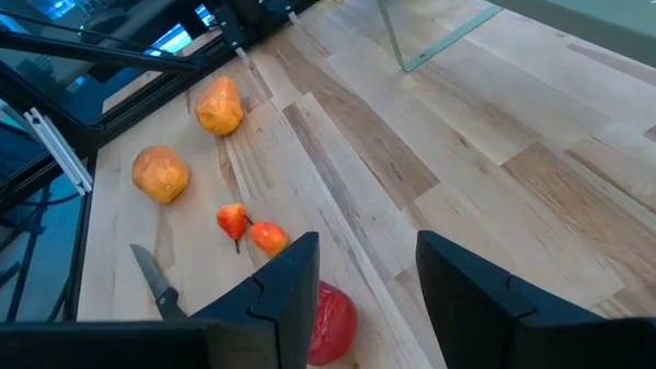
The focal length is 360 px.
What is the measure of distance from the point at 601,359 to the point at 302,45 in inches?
22.14

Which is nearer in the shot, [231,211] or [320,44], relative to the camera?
[231,211]

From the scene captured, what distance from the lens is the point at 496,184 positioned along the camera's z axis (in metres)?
0.280

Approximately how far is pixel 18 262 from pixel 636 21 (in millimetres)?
2893

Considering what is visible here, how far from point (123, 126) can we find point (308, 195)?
1.481 ft

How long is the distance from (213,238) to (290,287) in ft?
1.106

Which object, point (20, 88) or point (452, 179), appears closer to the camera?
point (452, 179)

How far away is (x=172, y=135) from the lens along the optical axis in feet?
1.818

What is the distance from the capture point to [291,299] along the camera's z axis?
68 mm

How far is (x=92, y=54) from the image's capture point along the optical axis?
551 mm

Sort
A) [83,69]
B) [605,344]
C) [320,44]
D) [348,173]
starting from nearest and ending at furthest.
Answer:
1. [605,344]
2. [348,173]
3. [320,44]
4. [83,69]

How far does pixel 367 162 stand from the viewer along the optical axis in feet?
1.156

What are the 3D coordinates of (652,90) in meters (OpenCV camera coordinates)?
(0.256, -0.075, 0.268)

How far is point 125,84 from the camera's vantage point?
77.8 centimetres

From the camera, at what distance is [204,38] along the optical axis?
706 millimetres

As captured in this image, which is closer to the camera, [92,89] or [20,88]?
[20,88]

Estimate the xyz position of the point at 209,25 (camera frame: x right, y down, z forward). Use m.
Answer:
(-0.240, -0.322, 0.721)

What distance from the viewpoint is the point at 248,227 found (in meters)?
0.371

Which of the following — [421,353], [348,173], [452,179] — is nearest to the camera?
[421,353]

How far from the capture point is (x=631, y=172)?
241 mm

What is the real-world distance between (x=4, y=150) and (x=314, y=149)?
9.473 feet

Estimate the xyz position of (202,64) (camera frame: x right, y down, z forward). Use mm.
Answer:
(-218, -209, 618)

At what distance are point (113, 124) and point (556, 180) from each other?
67.3 cm
